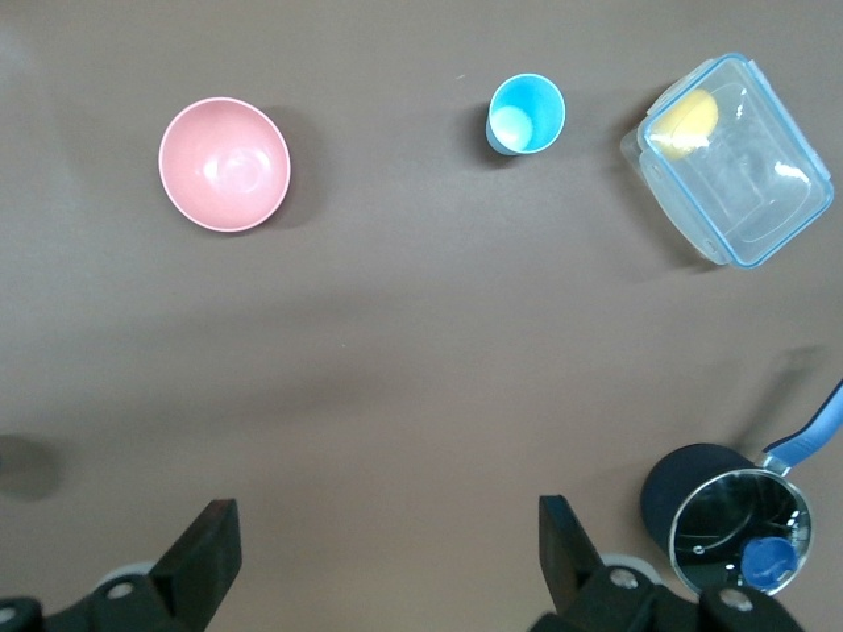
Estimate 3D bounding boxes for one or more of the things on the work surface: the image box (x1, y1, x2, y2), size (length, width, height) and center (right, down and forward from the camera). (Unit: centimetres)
1. clear plastic container: [622, 54, 834, 269], [20.9, 15.6, 7.4], [32.7, -16.2, 55.9] cm
2. pink bowl: [159, 97, 290, 232], [13.1, 12.9, 4.3], [-20.7, -16.1, 55.2] cm
3. blue cup: [486, 74, 566, 155], [8.1, 7.1, 6.3], [10.8, -20.9, 54.7] cm

